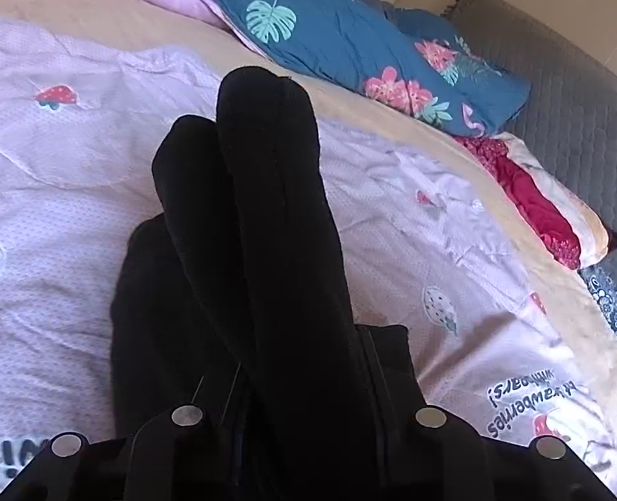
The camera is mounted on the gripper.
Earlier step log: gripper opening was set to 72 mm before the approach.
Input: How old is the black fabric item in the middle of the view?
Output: The photo can't show how old it is.
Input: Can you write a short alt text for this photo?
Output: A wrist-camera view of black fabric over a pale, strawberry-print cover, with colourful bedding behind.
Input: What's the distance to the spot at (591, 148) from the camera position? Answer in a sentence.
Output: The camera sees the spot at (591, 148) at a depth of 45.2 inches.
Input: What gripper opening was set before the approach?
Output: 72 mm
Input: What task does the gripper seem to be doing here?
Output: It seems to be handling or folding a piece of black cloth on a bed-like surface.
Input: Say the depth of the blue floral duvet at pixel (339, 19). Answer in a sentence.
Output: Looking through the camera, the blue floral duvet at pixel (339, 19) is about 31.2 inches away.
